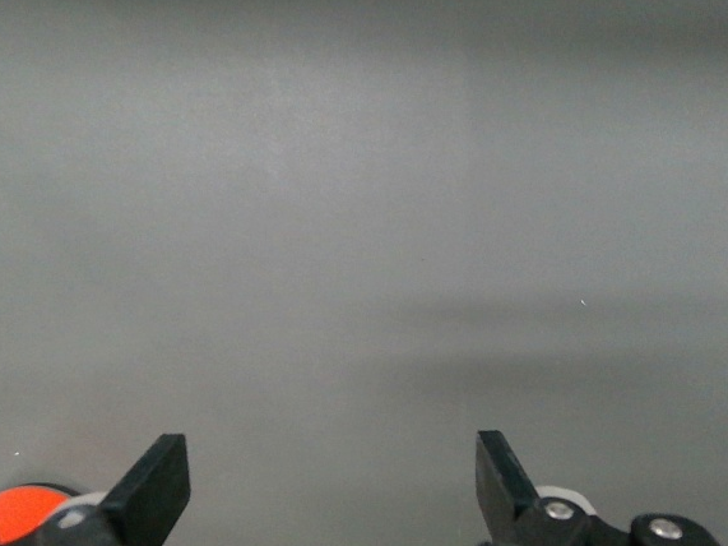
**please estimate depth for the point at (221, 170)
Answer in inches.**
21.9

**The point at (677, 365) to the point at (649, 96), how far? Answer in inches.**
12.2

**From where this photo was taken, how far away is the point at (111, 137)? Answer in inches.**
21.9

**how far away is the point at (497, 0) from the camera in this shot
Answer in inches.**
20.4

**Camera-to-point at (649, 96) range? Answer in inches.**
20.7

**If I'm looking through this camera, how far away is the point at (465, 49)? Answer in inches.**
20.7

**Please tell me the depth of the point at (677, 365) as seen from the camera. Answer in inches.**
22.6

